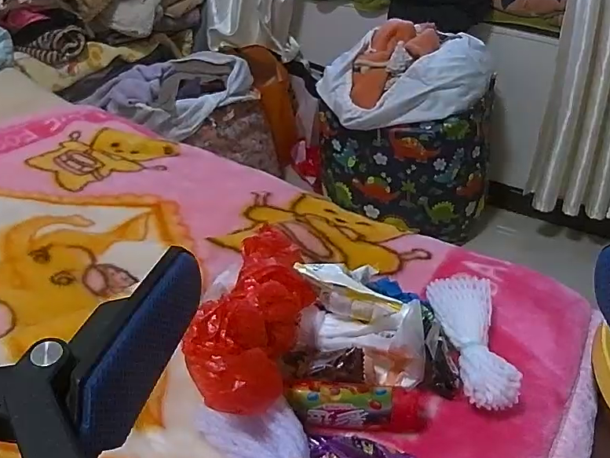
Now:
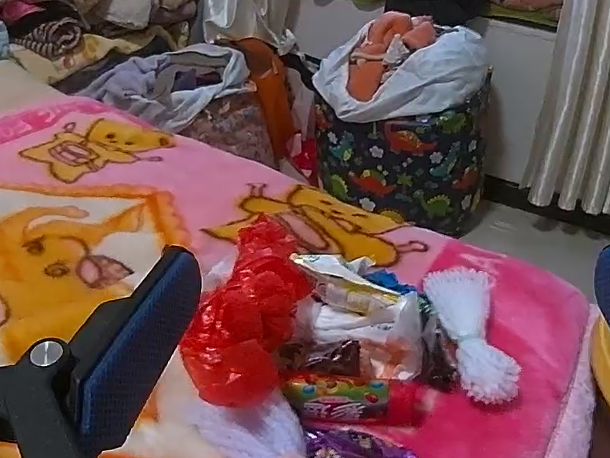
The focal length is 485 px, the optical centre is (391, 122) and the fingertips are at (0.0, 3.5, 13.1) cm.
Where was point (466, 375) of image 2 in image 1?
[469, 382]
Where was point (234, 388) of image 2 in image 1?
[239, 395]
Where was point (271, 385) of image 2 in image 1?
[275, 392]
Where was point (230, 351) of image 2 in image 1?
[236, 359]
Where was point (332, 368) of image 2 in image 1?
[336, 376]
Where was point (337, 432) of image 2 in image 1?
[341, 438]
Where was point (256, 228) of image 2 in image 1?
[261, 237]
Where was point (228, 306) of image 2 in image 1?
[233, 315]
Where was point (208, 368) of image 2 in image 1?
[213, 375]
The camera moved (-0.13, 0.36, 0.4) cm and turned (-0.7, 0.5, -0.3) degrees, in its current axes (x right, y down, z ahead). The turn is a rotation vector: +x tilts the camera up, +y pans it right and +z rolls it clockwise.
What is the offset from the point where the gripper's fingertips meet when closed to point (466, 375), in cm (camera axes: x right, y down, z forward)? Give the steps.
In image 1: (469, 382)
Lens distortion: too large to triangulate
Estimated depth ≈ 29.4 cm
Right of the camera ≈ 5.1 cm
Down from the camera ≈ 17.2 cm
From the fingertips = (right, down, depth) − fingertips = (5.1, 17.2, 29.4) − (0.0, 3.5, 13.1) = (5.1, 13.7, 16.3) cm
If I closed now, would that point be between the fingertips? no
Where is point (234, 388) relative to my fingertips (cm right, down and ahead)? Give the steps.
In image 1: (239, 395)
Lens distortion: too large to triangulate
Estimated depth ≈ 21.8 cm
Right of the camera ≈ -8.3 cm
Down from the camera ≈ 14.0 cm
From the fingertips = (right, down, depth) − fingertips = (-8.3, 14.0, 21.8) − (0.0, 3.5, 13.1) = (-8.3, 10.5, 8.7) cm
If I closed now, would that point be between the fingertips? no
